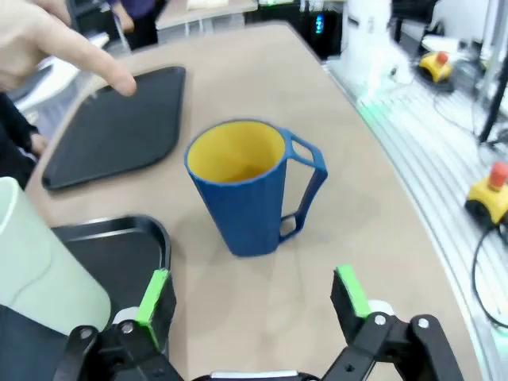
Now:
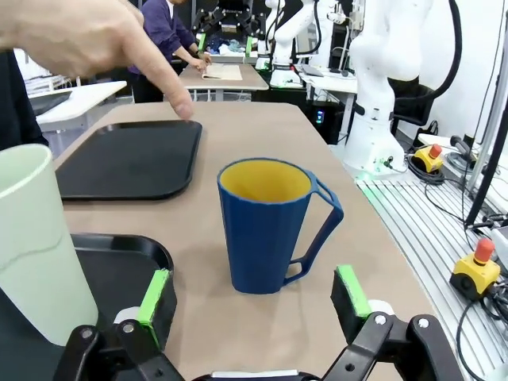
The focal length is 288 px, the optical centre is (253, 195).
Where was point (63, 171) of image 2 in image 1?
[58, 155]
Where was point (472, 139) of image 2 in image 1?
[480, 44]
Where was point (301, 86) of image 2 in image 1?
[292, 1]
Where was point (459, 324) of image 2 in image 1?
[475, 255]
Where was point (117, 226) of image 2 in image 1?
[112, 206]
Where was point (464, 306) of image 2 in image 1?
[480, 235]
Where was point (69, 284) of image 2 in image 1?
[72, 293]
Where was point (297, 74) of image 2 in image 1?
out of view
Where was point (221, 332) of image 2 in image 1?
[222, 302]
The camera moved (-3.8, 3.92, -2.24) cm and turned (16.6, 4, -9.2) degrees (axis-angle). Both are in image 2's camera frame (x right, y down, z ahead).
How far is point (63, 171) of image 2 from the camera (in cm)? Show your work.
Match in image 1: (58, 155)
Lens distortion: too large to triangulate
Depth by eye ≈ 46.3 cm
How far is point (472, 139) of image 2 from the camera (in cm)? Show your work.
Match in image 1: (480, 44)
Lens distortion: too large to triangulate
Depth by eye ≈ 93.5 cm
